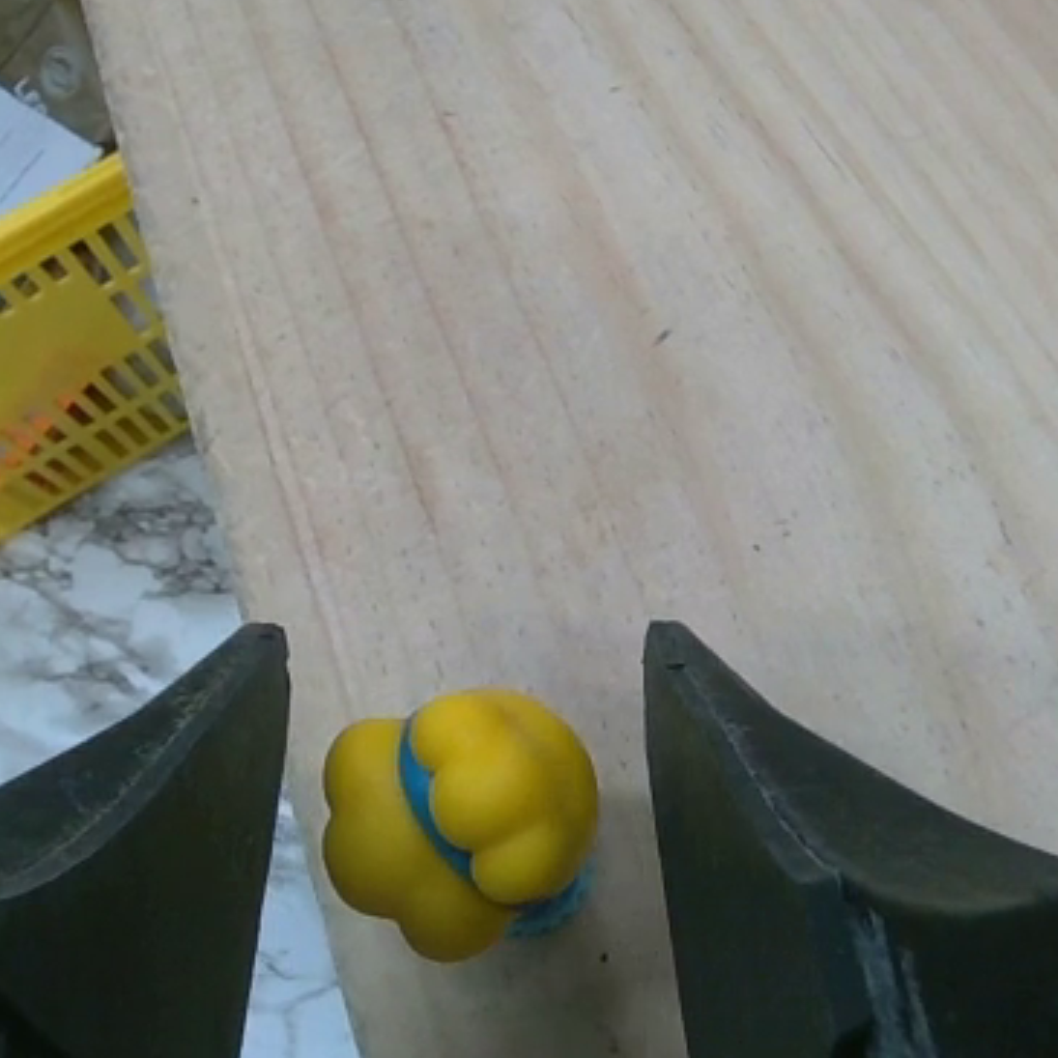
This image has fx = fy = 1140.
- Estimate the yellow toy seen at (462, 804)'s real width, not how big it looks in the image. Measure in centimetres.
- 3.2 centimetres.
